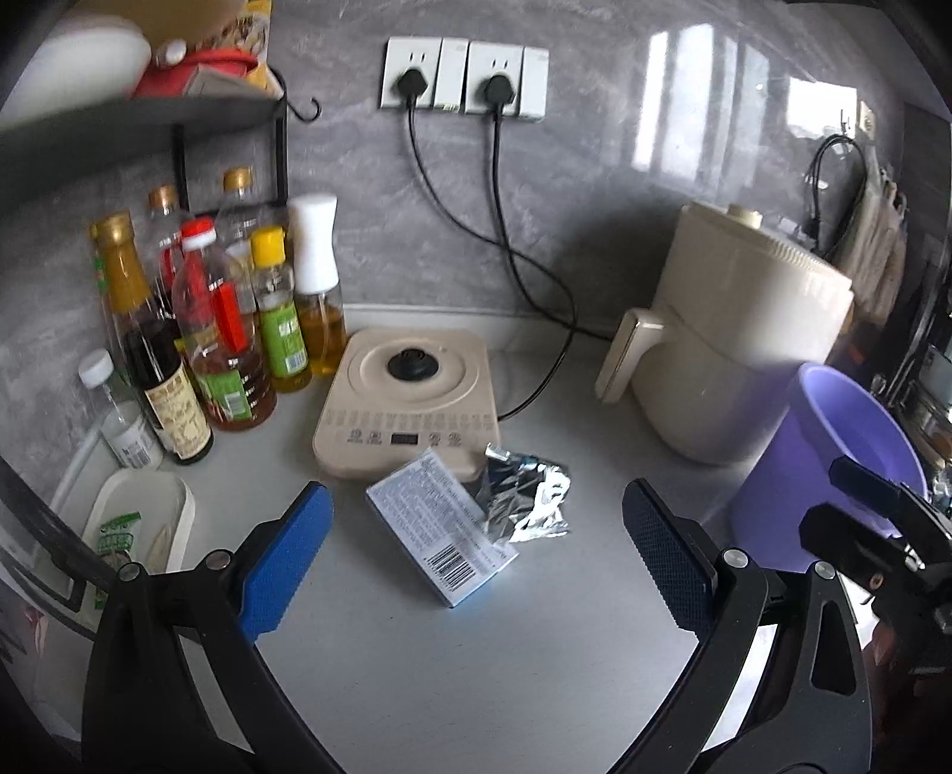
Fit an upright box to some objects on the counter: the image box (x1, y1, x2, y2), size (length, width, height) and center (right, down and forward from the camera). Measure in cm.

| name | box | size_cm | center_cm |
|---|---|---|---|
| white cardboard box | [367, 449, 518, 607] | [9.7, 6.0, 5.0] | [-2.6, 10.8, 25.2] |
| crumpled silver foil | [476, 444, 571, 543] | [7.3, 7.2, 4.8] | [3.7, 8.9, 28.6] |

